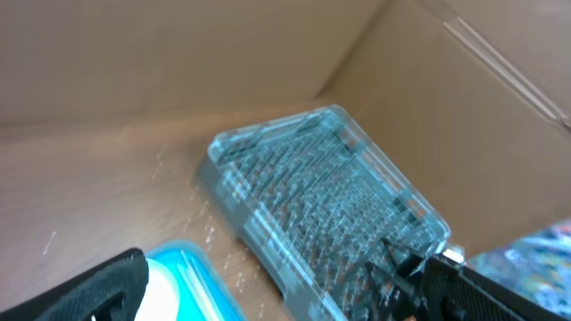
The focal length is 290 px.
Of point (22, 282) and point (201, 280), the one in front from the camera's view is point (22, 282).
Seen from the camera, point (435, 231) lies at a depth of 0.81m.
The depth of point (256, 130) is 0.69m.
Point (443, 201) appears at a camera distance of 0.96m.
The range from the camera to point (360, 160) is 0.91m.
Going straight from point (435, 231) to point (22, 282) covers 0.89m.
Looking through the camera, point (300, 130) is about 0.85m away.
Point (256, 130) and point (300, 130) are 0.20m apart.
